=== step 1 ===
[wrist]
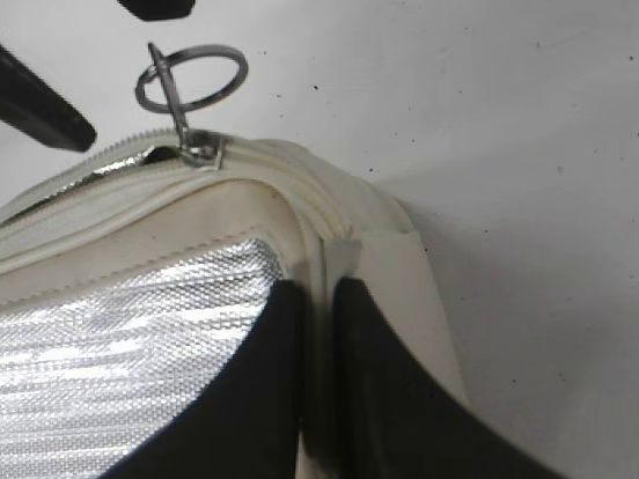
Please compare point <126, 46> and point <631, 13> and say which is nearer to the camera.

Closer: point <631, 13>

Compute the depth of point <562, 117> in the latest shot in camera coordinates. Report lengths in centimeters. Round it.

22cm.

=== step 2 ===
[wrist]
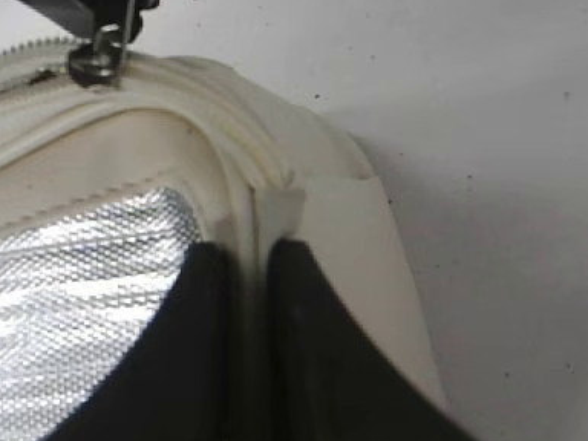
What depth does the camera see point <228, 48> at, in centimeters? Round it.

I'd say 26cm.

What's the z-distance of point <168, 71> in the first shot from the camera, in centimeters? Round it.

Point <168, 71> in the first shot sits about 29cm away.

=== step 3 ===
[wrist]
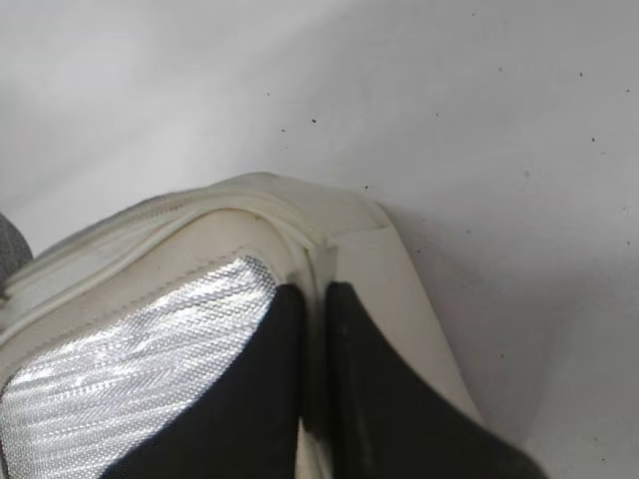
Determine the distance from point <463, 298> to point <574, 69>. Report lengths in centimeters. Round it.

I'd say 12cm.

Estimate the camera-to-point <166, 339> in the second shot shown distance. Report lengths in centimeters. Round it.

9cm or so.

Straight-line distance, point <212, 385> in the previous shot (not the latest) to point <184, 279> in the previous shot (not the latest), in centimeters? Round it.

It comes to 2cm.

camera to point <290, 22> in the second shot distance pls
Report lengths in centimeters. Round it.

25cm from the camera.

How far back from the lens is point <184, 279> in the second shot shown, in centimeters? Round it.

Roughly 10cm from the viewpoint.

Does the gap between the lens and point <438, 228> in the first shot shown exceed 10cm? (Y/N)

Y

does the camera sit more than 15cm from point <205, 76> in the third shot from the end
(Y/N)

Y

